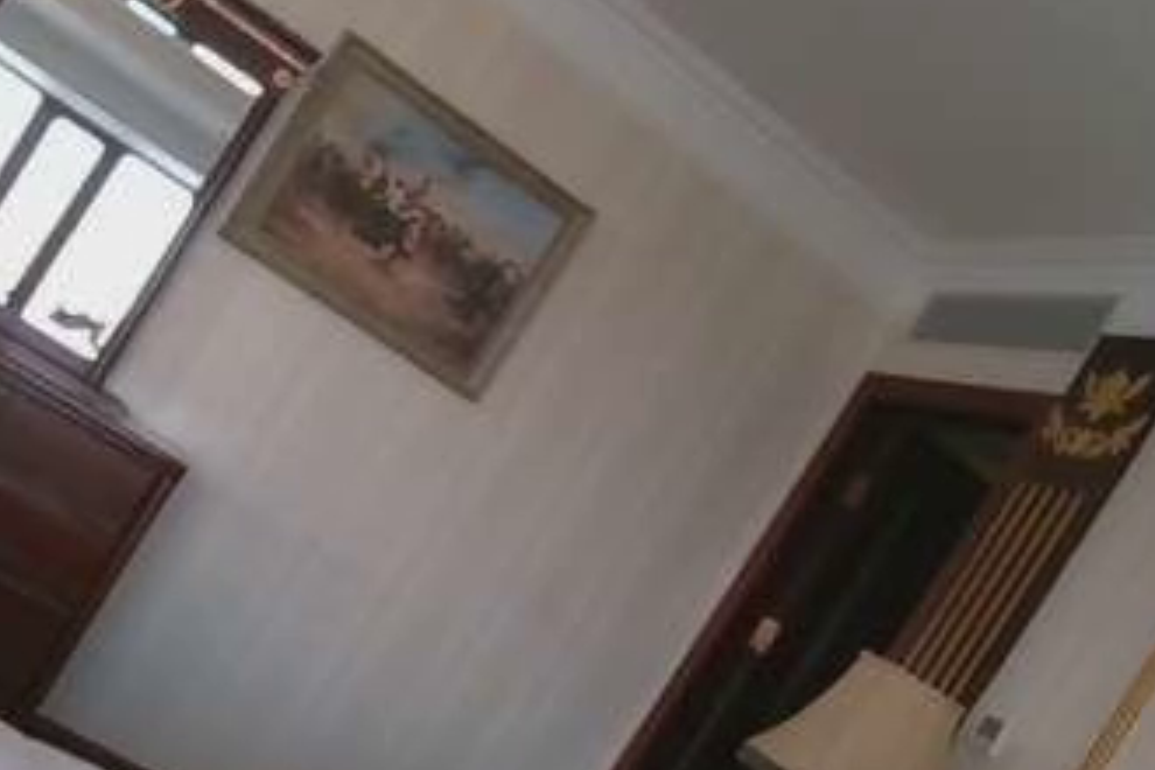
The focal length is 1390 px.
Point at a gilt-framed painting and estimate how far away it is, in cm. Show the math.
Location: (386, 204)
Endpoints: (280, 130), (538, 299)
Size in pixels = √((538 - 280)² + (299 - 130)²) = 308 px
Real size ≈ 78.3 cm
Depth = focal length · real size / size in pixels = 1390 · 78.3 / 308 = 353.4 cm
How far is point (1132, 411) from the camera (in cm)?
293.0
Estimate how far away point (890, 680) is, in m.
2.68
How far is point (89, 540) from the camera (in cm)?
300.5
